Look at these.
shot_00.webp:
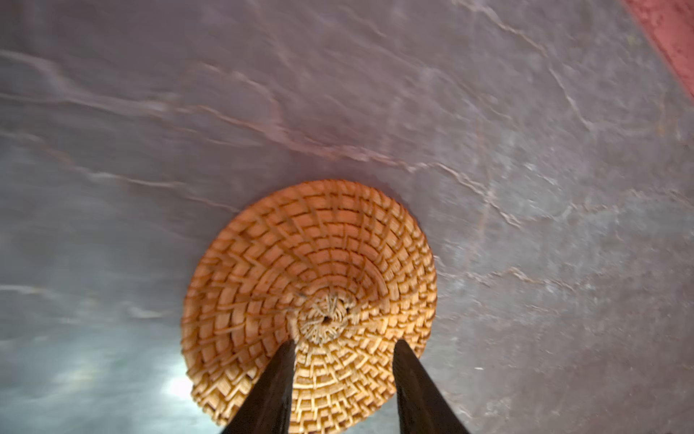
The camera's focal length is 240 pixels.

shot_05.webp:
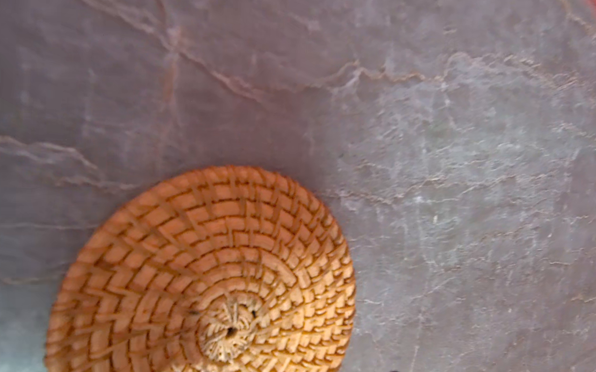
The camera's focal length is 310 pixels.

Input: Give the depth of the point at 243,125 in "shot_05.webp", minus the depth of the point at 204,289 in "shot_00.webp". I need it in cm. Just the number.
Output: 2.6
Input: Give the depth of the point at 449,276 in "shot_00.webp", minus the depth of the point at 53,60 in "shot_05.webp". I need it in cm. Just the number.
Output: 4.4
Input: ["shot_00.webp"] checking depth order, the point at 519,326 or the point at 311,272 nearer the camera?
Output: point at 311,272
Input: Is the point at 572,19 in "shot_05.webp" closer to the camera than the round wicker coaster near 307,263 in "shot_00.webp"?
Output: no
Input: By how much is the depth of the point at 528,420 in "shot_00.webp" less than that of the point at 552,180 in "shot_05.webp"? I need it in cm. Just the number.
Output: 4.7
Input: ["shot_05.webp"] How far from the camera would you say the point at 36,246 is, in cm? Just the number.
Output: 8.3
